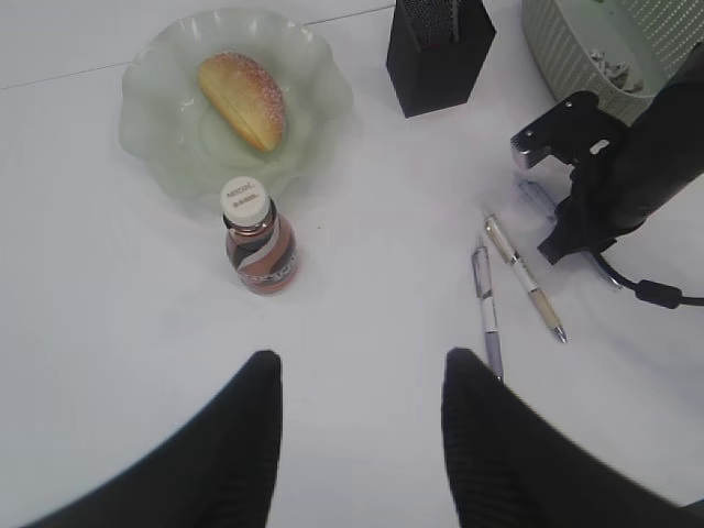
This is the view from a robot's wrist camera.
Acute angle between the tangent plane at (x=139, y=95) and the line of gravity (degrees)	46 degrees
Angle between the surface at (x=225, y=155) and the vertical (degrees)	86 degrees
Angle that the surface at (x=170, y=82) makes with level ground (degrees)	54 degrees
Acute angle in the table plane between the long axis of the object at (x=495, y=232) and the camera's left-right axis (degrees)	63 degrees
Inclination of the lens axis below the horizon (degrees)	73 degrees
